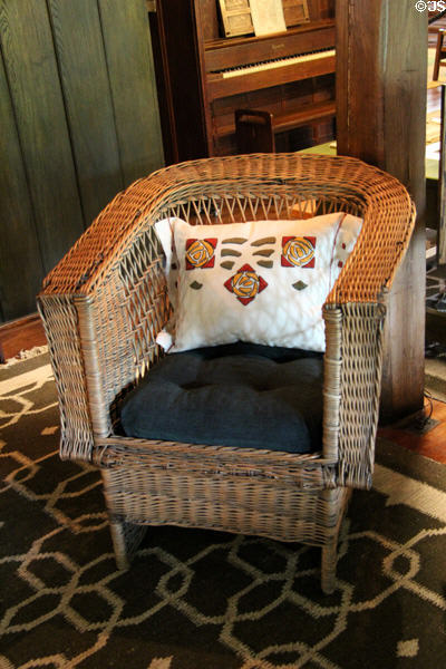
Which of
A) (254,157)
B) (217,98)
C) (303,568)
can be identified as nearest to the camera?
(303,568)

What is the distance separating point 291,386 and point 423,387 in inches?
28.3

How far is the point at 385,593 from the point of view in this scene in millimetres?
1543

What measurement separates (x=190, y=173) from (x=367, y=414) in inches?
34.1

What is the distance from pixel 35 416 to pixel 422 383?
116 cm

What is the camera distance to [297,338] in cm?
173

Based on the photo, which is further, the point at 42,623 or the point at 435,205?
the point at 435,205

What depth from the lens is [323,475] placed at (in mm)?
1446

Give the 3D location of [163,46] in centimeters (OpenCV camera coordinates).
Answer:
(-33, -158, 418)

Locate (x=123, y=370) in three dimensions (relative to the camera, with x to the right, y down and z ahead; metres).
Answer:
(-0.22, 0.08, 1.71)

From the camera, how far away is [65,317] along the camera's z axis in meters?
1.50

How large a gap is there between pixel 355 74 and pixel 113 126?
1444 mm

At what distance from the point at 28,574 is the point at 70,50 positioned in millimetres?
2001

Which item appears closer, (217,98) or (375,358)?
(375,358)

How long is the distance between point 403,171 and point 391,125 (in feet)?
0.40

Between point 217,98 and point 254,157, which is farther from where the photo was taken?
point 217,98

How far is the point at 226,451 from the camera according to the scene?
1.49 meters

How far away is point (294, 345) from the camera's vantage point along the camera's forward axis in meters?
1.75

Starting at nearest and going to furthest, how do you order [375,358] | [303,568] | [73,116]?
[375,358] → [303,568] → [73,116]

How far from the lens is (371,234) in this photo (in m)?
1.55

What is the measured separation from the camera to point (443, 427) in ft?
6.93

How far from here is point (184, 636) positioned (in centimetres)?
149

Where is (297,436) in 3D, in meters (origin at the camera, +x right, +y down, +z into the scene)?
(0.14, 0.20, 1.46)
